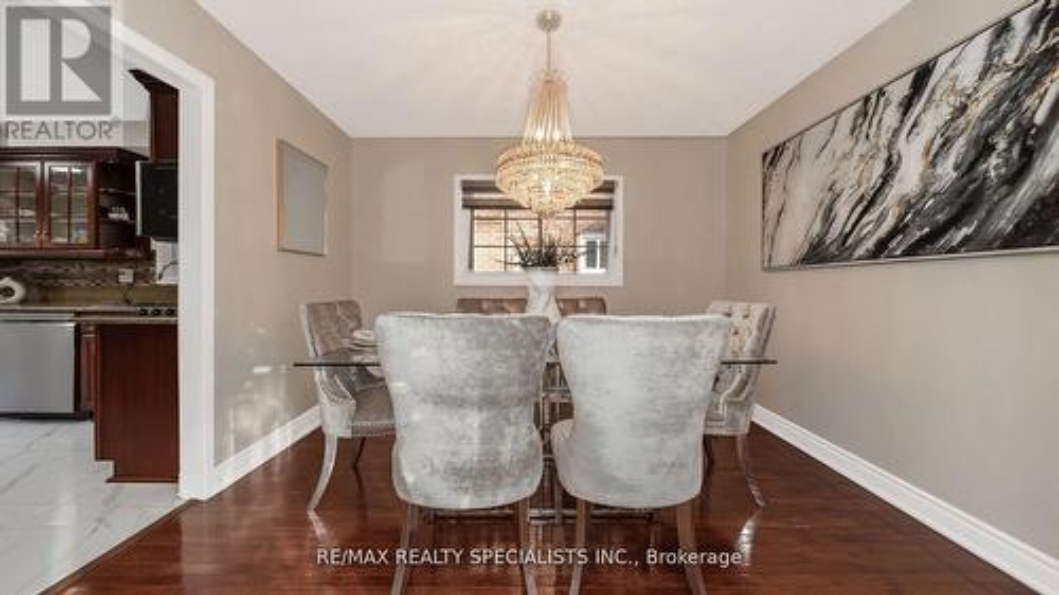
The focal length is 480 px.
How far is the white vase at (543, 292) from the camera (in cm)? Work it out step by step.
Endpoints: (552, 268), (552, 323)
Real span: about 29.5 cm
Span in the image = 323 - 268 = 55 px
Depth = focal length * real span / span in the image = 480 * 29.5 / 55 = 257.5 cm
